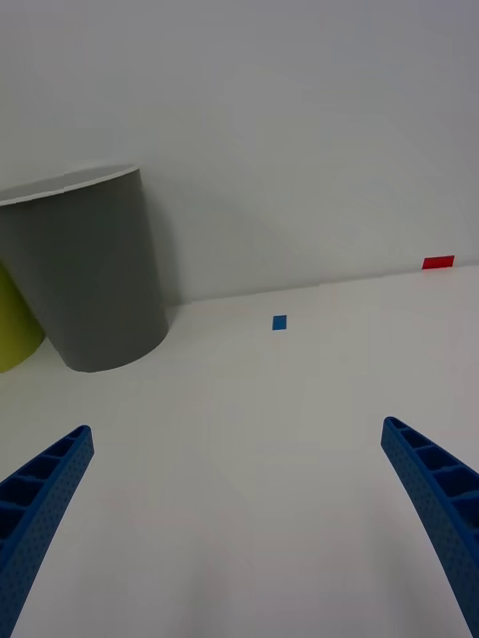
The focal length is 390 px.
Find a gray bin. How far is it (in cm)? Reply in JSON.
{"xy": [87, 260], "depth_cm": 43.2}
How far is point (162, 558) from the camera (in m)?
0.28
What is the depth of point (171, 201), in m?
0.57
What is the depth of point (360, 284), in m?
0.60
